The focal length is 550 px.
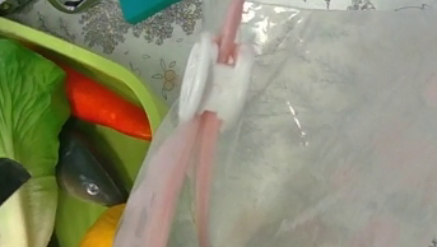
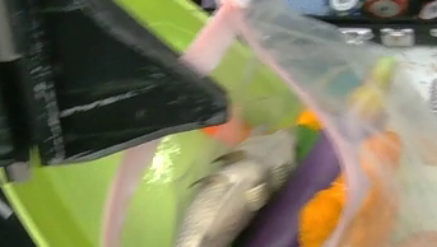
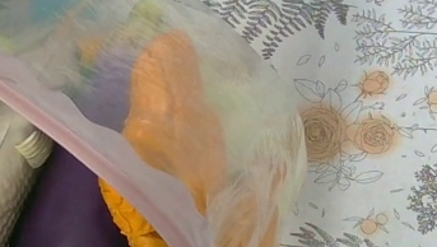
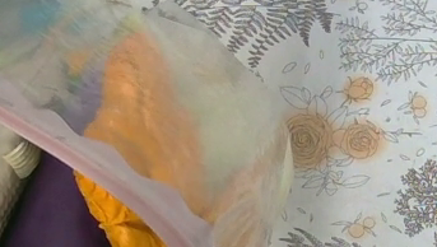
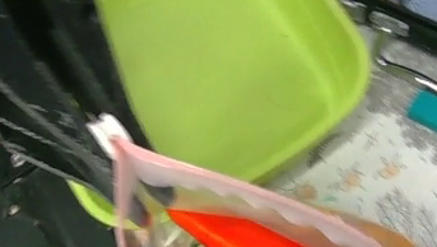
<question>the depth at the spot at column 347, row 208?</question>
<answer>Roughly 49.3 cm</answer>
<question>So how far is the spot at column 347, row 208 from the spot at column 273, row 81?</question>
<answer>Roughly 14.9 cm</answer>
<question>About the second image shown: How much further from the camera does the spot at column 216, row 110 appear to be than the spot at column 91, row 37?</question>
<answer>Roughly 3.5 cm</answer>
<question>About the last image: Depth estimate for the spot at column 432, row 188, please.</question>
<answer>Roughly 48.5 cm</answer>
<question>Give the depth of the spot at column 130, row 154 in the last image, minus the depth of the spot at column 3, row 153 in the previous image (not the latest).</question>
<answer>2.6 cm</answer>
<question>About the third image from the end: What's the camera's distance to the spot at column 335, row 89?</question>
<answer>Roughly 42.1 cm</answer>
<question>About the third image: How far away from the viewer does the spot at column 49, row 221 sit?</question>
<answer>Roughly 17.4 cm</answer>
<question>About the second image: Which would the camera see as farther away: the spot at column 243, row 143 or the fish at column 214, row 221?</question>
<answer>The spot at column 243, row 143</answer>
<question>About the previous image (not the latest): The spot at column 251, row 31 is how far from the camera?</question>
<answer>Roughly 44.2 cm</answer>
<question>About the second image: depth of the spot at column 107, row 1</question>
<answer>Roughly 21.6 cm</answer>
